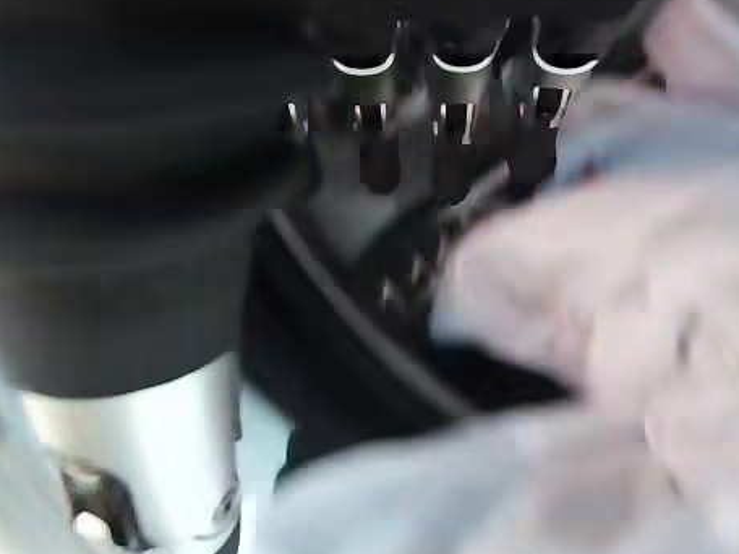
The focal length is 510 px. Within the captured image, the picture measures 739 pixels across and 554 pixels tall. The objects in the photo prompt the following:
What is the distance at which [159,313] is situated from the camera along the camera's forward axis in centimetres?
6.4

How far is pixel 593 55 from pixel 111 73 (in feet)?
0.347

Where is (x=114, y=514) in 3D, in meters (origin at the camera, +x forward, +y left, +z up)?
(0.080, 0.040, -0.037)

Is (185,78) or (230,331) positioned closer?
(185,78)

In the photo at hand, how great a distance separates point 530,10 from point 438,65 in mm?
53

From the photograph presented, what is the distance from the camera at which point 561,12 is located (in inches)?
2.99

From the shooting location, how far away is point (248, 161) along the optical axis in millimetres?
60

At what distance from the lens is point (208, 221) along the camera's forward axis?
6.0 centimetres

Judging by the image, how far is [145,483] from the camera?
7.8 centimetres

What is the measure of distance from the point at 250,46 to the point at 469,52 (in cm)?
8.3

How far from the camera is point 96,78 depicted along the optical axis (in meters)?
0.046

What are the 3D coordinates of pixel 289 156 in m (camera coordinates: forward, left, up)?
(0.064, 0.010, 0.015)

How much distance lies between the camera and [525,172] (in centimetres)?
15.4

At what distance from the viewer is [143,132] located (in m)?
0.051

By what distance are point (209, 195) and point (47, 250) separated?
0.017 metres

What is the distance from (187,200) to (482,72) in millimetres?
95

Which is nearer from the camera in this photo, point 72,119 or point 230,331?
point 72,119

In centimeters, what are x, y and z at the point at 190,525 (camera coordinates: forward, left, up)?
(8.5, 3.0, -4.2)

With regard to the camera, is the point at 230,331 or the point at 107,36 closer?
the point at 107,36

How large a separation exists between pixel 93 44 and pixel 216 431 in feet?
0.186

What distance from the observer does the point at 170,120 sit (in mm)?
52
